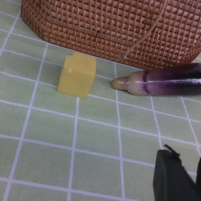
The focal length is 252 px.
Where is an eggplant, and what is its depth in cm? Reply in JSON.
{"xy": [173, 79], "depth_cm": 30.4}
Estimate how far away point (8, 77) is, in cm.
26.5
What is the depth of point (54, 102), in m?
0.266
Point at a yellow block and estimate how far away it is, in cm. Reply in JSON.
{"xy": [77, 75], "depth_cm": 25.9}
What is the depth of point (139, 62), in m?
0.339
